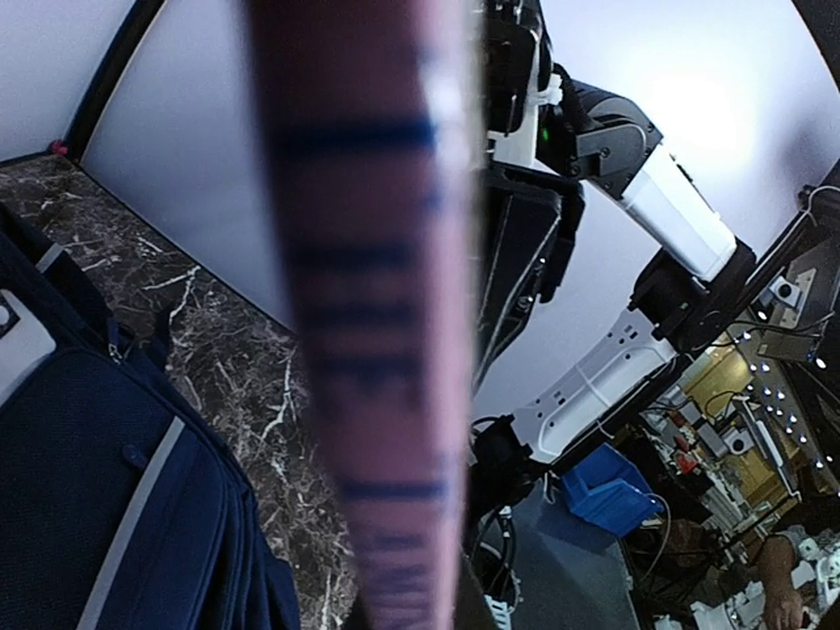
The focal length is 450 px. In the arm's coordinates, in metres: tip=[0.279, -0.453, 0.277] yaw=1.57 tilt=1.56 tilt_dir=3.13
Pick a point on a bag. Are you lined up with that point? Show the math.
Bag: pixel (129, 525)
Where the gripper would land, going straight down: below the picture
Error right in the picture ≈ -0.061 m
Error up in the picture ≈ 0.075 m
Picture right, in the arm's axes = (cos(yaw), sin(yaw)) = (cos(1.57), sin(1.57)) = (0.001, 1.000)
Picture up, in the arm's axes = (-sin(yaw), cos(yaw)) = (-1.000, 0.001)
Move = error right × picture right + error up × picture up = -0.061 × (0.001, 1.000) + 0.075 × (-1.000, 0.001) = (-0.075, -0.061) m
Target = tip + move = (0.279, -0.453) + (-0.075, -0.061) = (0.204, -0.514) m
Distance to move = √((-0.075)² + (-0.061)²) = 0.097 m
Lined up (within 0.02 m)? 0.097 ≥ 0.02, so no
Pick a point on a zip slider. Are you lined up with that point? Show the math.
Zip slider: pixel (114, 331)
Where the gripper would land, going straight down: below the picture
Error right in the picture ≈ -0.157 m
Error up in the picture ≈ 0.217 m
Picture right, in the arm's axes = (cos(yaw), sin(yaw)) = (cos(1.57), sin(1.57)) = (0.001, 1.000)
Picture up, in the arm's axes = (-sin(yaw), cos(yaw)) = (-1.000, 0.001)
Move = error right × picture right + error up × picture up = -0.157 × (0.001, 1.000) + 0.217 × (-1.000, 0.001) = (-0.217, -0.157) m
Target = tip + move = (0.279, -0.453) + (-0.217, -0.157) = (0.062, -0.610) m
Distance to move = √((-0.217)² + (-0.157)²) = 0.268 m
Lined up (within 0.02 m)? 0.268 ≥ 0.02, so no
